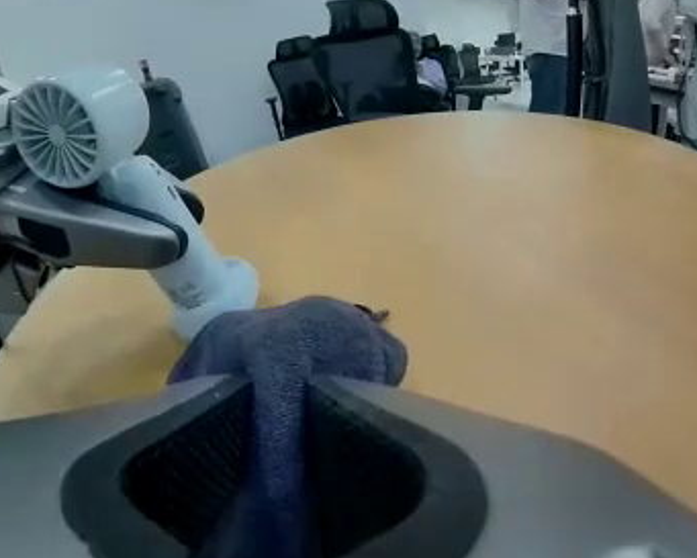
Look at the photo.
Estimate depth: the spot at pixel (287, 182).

roughly 44.2 centimetres

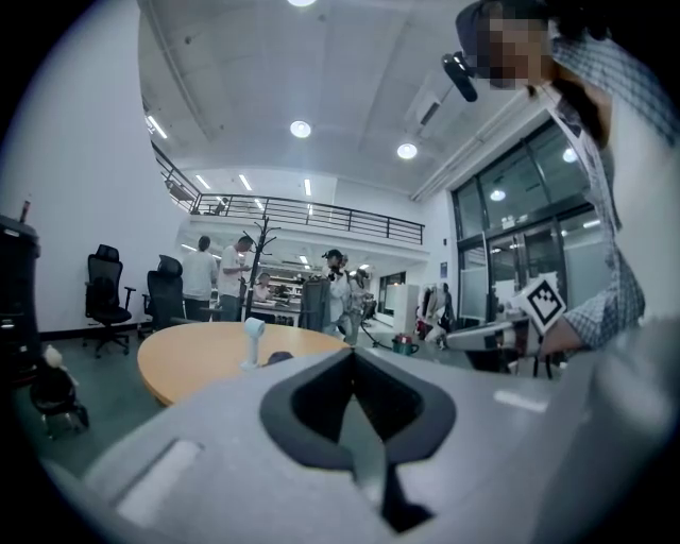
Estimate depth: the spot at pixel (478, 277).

roughly 307.7 centimetres

